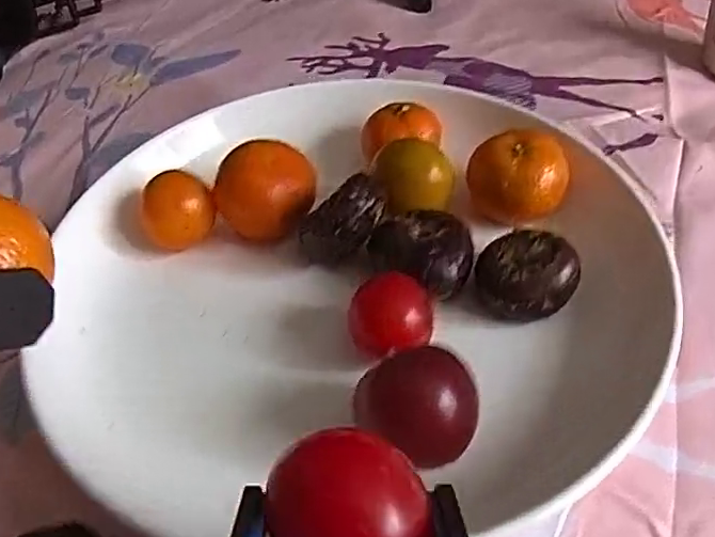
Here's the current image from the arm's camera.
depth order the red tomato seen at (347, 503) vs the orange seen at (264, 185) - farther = orange
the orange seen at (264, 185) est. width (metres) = 0.041
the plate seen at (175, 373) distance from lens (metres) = 0.247
